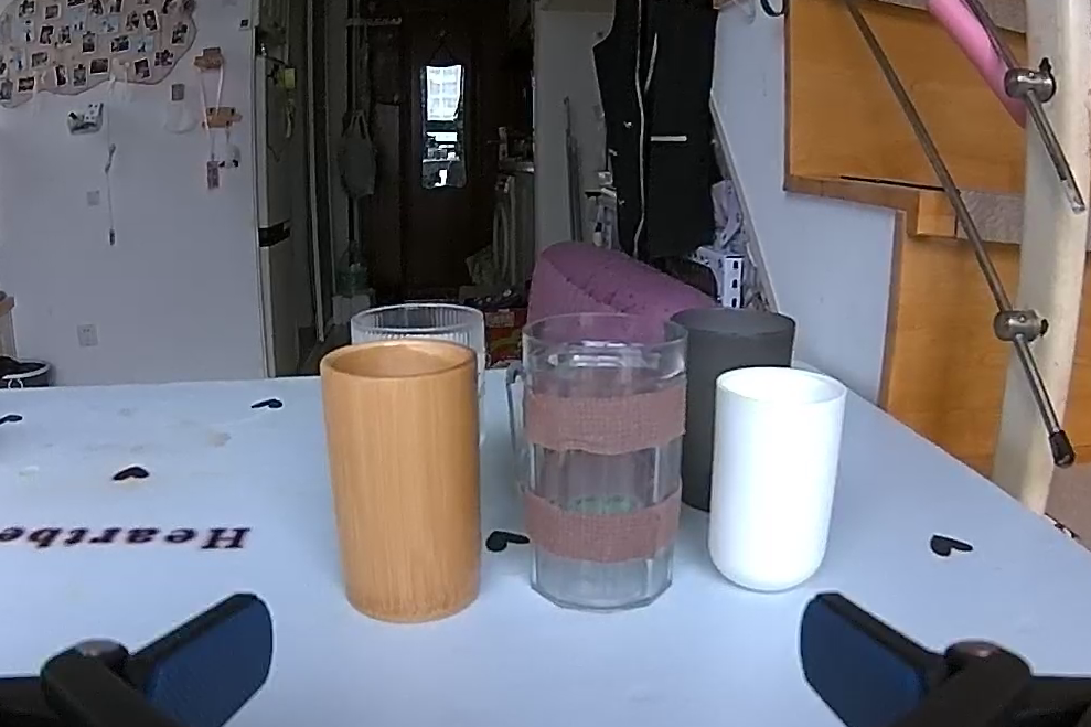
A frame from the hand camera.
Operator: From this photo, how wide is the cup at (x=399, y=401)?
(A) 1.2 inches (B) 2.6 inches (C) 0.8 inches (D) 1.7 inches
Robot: (B)
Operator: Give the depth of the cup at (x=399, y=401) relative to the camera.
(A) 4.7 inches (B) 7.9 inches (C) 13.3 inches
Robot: (C)
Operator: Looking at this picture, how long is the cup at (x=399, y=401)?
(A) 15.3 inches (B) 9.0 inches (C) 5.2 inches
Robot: (C)
